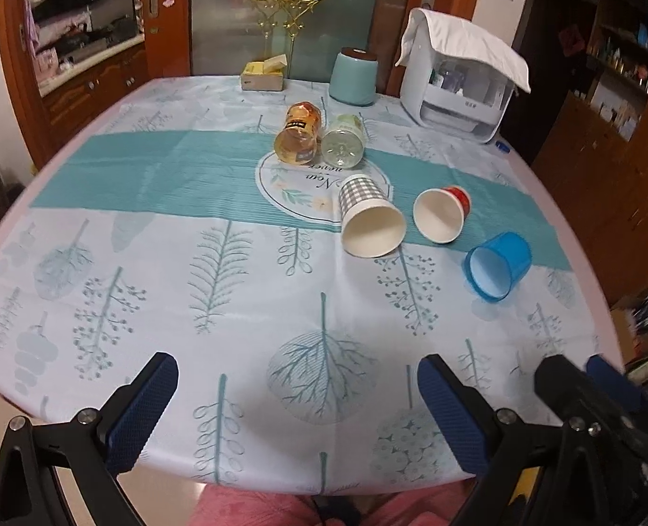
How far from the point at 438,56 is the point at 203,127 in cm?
54.2

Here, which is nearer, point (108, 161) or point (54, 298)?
point (54, 298)

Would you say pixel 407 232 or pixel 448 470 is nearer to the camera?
pixel 448 470

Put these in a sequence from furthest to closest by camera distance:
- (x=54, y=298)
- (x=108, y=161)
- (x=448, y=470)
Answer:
(x=108, y=161) → (x=54, y=298) → (x=448, y=470)

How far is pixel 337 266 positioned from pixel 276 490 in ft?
0.800

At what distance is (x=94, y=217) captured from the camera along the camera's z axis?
12.25 inches

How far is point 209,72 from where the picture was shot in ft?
2.389

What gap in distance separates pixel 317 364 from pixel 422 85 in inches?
25.98

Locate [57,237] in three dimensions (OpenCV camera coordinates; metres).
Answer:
(-0.373, -0.039, 0.278)

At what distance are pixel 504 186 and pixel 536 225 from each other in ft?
0.397

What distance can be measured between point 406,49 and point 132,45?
196.4 cm

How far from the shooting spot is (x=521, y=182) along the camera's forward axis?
0.609 m

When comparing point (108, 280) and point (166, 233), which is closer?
point (108, 280)

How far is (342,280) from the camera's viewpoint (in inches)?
12.63

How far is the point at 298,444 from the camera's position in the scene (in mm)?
209

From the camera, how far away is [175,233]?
320mm

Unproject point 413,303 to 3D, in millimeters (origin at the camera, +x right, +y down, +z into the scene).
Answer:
(103, 45, 320)

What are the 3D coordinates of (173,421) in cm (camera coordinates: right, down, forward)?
(-12.7, 13.7, 19.7)

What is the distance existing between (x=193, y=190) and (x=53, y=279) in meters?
0.234

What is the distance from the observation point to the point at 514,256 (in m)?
0.316

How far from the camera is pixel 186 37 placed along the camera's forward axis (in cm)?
60.8

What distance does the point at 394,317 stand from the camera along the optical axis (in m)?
0.302

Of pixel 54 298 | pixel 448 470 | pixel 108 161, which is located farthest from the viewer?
pixel 108 161
